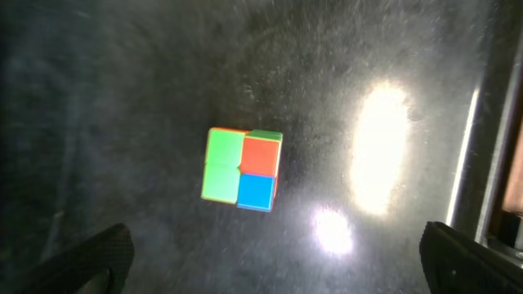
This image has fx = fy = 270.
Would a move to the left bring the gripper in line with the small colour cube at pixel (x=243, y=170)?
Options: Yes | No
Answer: Yes
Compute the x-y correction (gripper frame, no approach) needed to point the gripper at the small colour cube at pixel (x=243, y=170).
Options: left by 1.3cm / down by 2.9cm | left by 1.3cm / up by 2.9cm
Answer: left by 1.3cm / down by 2.9cm
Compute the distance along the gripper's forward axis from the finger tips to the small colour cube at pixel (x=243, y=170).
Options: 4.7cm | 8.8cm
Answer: 8.8cm
